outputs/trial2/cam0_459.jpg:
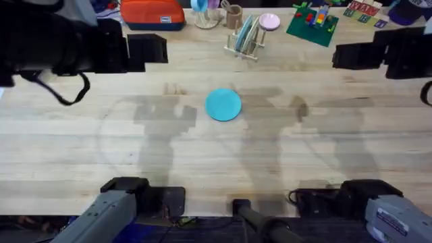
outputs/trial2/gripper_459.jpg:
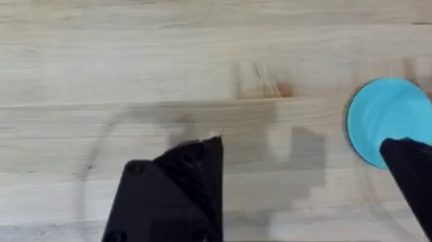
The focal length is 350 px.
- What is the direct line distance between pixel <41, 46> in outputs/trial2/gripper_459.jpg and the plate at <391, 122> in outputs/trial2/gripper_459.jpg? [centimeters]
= 44.0
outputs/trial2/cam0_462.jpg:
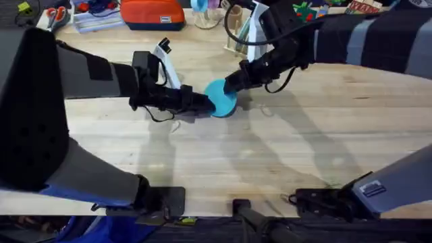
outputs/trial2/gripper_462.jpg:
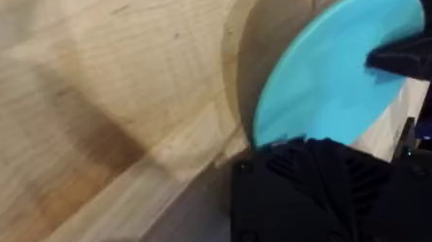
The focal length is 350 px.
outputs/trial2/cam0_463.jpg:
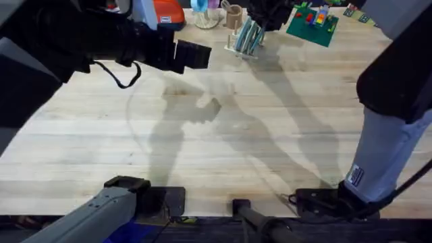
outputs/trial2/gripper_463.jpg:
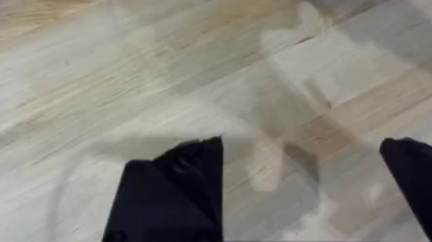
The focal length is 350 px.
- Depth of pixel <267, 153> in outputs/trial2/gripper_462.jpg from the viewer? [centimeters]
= 17.0
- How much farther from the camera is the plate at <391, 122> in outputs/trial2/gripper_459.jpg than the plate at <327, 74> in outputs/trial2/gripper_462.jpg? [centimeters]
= 24.7
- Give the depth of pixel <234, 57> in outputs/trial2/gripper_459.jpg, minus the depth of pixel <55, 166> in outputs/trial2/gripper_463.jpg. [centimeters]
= 6.5
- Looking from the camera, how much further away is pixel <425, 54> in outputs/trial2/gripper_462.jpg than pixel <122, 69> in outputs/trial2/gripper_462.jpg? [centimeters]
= 6.2
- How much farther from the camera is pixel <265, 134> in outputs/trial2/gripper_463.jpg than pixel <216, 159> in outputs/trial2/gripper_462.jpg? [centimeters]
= 24.4
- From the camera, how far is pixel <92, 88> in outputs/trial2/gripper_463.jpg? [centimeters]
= 38.9
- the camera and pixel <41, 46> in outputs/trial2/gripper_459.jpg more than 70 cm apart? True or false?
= False.
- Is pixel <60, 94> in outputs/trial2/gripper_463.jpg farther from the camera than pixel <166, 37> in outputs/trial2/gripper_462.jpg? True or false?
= True.
